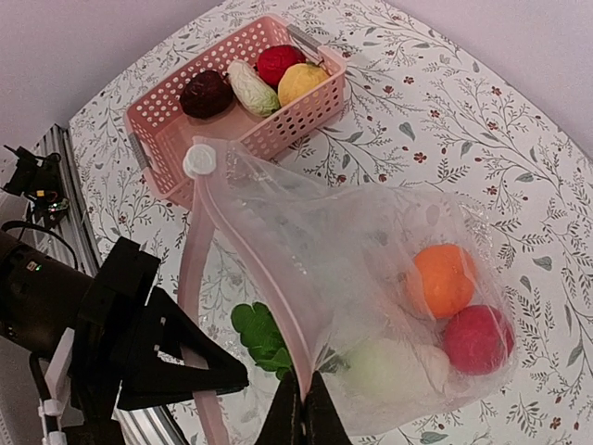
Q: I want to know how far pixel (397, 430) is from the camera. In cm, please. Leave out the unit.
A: 29.0
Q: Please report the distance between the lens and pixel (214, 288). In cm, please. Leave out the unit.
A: 39.0
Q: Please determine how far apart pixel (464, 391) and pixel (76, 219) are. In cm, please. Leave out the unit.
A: 66.1
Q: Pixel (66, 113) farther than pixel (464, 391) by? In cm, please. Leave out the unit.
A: 34.7
